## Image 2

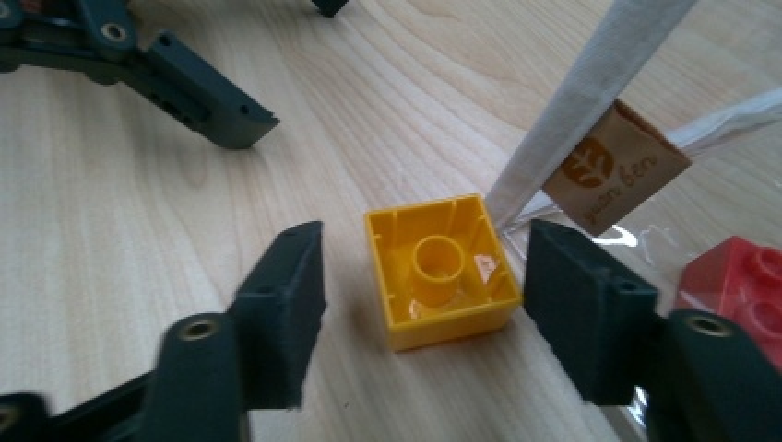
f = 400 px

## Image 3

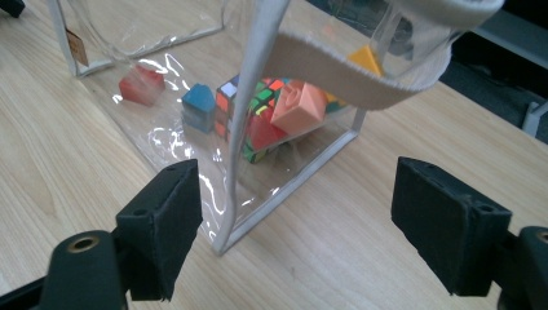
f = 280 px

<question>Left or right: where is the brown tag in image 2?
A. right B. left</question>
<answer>A</answer>
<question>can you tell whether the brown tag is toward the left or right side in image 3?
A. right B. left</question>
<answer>B</answer>
